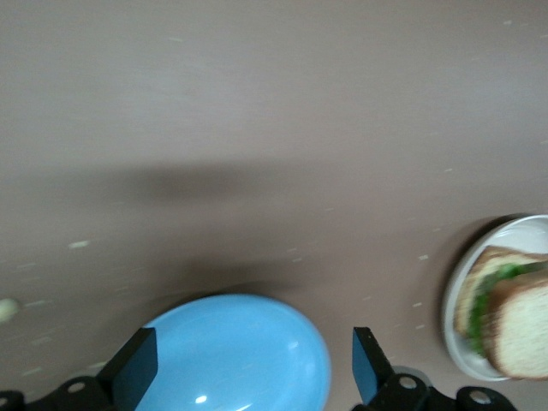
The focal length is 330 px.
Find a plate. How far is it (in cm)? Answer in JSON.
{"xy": [526, 235], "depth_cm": 37.7}
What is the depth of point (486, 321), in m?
0.327
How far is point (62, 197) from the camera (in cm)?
25.0
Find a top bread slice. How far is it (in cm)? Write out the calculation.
Location: (516, 324)
Edge pixels: (515, 277), (515, 378)
Size in pixels = 378 - 277 = 101 px
Actual size ≈ 10.1 cm
Distance = focal length × actual size / size in pixels = 330 × 10.1 / 101 = 33.0 cm
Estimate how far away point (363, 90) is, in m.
0.298
